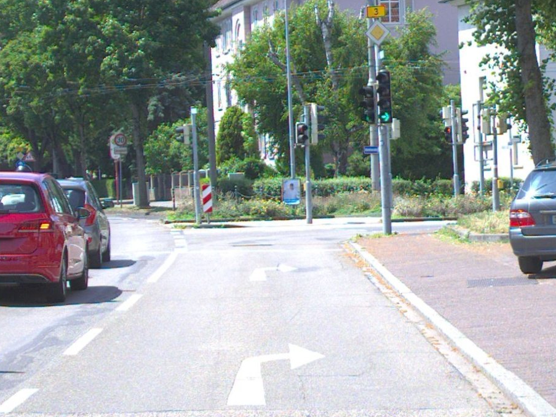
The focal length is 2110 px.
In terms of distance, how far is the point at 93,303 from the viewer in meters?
25.8

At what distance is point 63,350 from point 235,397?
4.53 m

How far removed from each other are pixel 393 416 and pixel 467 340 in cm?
566

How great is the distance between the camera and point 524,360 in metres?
16.6

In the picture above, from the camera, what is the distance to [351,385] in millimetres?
15459

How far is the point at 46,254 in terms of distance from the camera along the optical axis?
25088mm

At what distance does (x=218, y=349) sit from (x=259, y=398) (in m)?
4.30

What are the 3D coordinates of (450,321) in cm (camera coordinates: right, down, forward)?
(175, 114, 2138)

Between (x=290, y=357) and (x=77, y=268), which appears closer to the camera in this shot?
(x=290, y=357)

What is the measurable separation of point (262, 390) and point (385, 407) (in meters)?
1.35

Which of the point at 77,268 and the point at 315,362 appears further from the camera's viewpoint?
the point at 77,268

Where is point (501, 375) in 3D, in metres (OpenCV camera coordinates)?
(1.69, 1.25, 15.90)

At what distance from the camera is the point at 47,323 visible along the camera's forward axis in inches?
894

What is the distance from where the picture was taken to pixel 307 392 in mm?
14866

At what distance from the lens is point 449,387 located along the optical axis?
50.2ft

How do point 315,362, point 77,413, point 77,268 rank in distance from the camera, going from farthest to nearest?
point 77,268 > point 315,362 > point 77,413

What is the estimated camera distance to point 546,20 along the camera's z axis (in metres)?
38.4

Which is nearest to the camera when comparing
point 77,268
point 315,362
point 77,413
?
point 77,413

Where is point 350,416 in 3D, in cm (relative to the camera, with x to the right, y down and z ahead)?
(46, 132, 1340)

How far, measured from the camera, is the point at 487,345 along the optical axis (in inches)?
724

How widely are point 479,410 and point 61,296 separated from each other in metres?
14.3

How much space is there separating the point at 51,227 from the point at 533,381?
11.1 metres
